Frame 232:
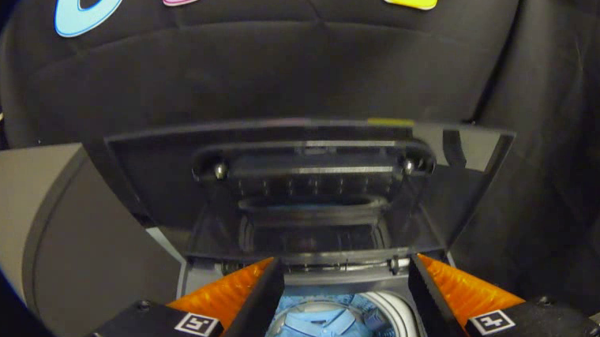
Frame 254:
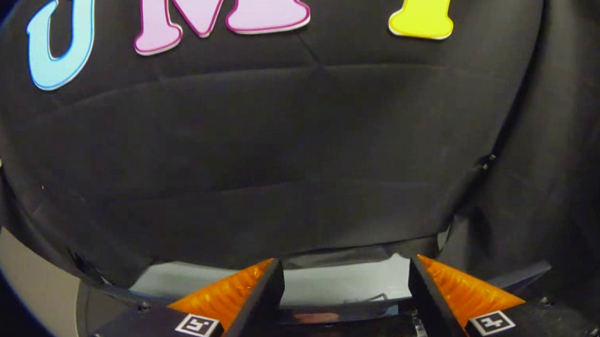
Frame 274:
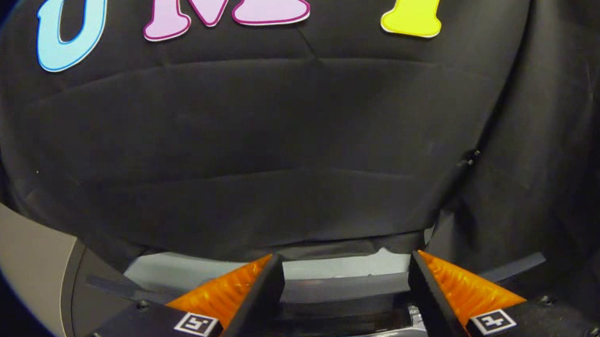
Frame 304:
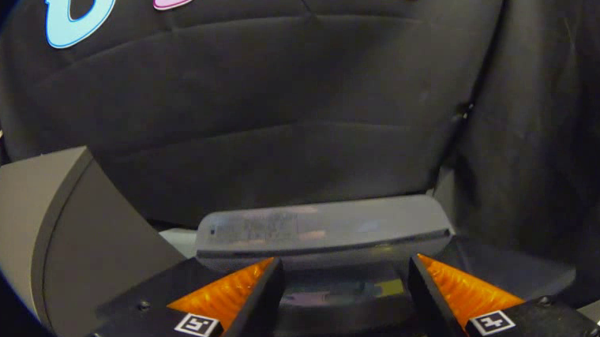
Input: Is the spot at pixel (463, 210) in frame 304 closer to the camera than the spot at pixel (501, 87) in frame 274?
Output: no
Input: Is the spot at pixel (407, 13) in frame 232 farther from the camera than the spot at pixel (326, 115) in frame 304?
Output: no
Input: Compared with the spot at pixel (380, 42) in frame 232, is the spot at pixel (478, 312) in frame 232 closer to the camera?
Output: yes
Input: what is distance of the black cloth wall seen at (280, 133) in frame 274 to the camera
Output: 63.8 centimetres
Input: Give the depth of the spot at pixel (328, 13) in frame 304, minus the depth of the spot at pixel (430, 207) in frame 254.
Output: -31.7 centimetres
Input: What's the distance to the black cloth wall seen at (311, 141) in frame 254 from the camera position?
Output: 59.7 centimetres
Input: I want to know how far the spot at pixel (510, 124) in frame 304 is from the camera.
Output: 57.0 centimetres
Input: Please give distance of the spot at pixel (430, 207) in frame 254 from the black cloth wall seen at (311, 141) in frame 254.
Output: 54.1 centimetres
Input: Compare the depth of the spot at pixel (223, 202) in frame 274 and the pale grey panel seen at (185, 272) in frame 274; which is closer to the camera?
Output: the spot at pixel (223, 202) in frame 274
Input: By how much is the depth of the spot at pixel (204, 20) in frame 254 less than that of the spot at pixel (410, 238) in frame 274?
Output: 78.3 centimetres
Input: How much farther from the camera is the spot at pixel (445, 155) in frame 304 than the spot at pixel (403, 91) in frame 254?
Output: 41.6 centimetres
